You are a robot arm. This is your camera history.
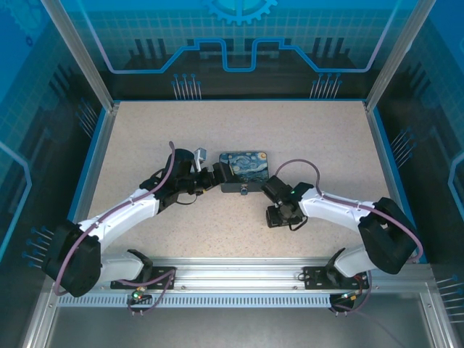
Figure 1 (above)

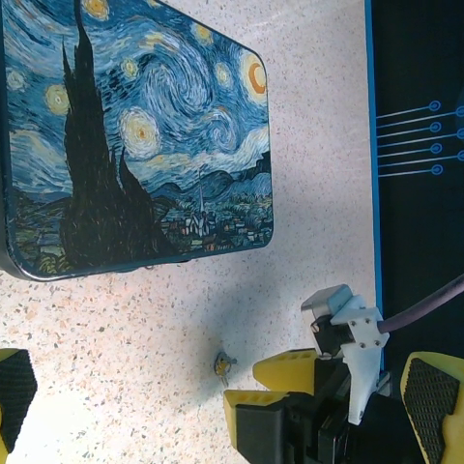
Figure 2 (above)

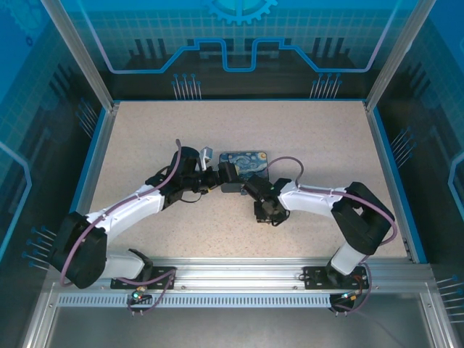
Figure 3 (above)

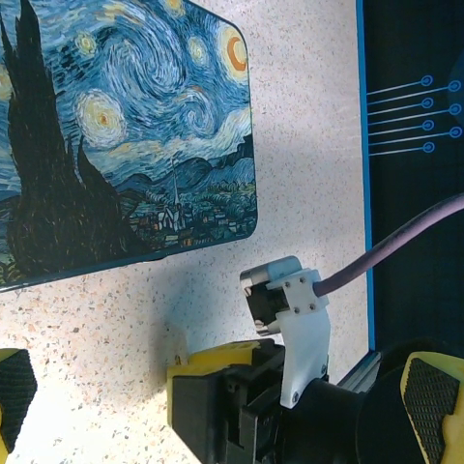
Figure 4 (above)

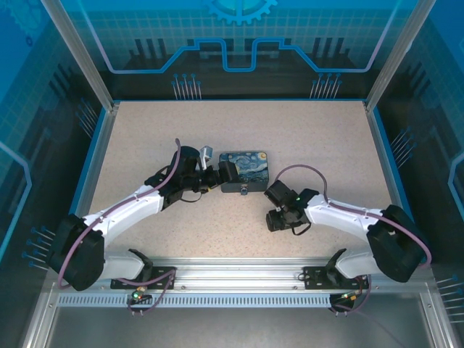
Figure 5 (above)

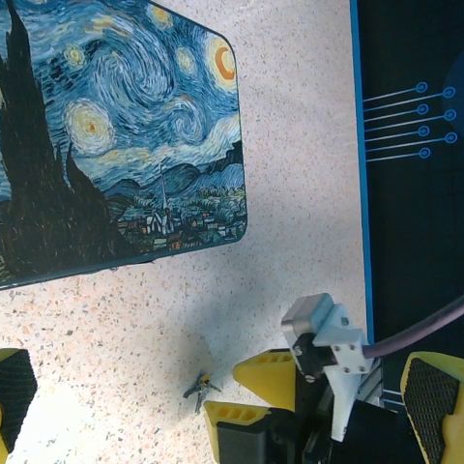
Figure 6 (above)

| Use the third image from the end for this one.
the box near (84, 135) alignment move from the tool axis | 2.0 inches left; 1.6 inches up. |
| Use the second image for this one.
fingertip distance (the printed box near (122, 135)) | 4.4 inches. |
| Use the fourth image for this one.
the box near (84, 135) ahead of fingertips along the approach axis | 3.1 inches. |
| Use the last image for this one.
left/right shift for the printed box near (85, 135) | 2.2 inches left. |
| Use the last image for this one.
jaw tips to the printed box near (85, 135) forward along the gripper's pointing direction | 3.6 inches. |
